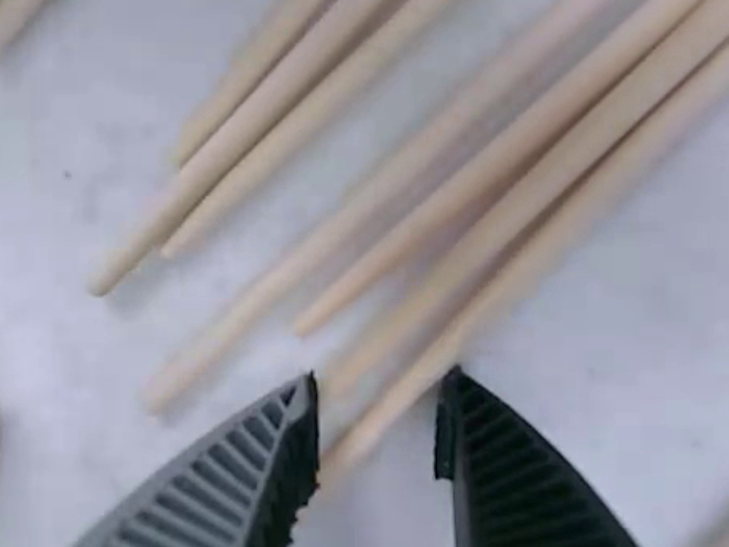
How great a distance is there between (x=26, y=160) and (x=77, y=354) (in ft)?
0.144

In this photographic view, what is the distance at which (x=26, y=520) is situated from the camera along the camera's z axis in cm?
17.6

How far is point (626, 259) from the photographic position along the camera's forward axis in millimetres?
127

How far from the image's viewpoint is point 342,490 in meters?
0.150

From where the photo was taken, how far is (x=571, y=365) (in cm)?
13.3

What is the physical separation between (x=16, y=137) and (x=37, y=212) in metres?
0.016

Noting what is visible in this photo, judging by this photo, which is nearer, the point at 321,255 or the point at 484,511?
the point at 484,511

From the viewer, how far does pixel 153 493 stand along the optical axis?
0.097 metres

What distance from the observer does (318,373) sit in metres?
0.146

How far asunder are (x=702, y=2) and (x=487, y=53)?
0.110 feet

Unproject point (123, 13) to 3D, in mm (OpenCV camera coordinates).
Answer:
(-47, -51, 142)

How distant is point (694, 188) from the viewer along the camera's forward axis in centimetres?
12.2

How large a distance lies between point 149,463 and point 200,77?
0.086m

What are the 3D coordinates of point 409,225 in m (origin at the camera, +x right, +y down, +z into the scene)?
(0.008, -0.009, 0.132)

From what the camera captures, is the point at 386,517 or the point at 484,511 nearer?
the point at 484,511

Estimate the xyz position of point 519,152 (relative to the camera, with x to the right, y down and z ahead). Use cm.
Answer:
(2.6, -2.1, 12.3)

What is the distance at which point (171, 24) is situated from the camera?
140 mm

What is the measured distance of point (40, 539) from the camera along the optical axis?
17.6 centimetres

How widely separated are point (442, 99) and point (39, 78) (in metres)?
0.085

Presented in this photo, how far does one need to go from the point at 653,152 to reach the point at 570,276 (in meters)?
0.025
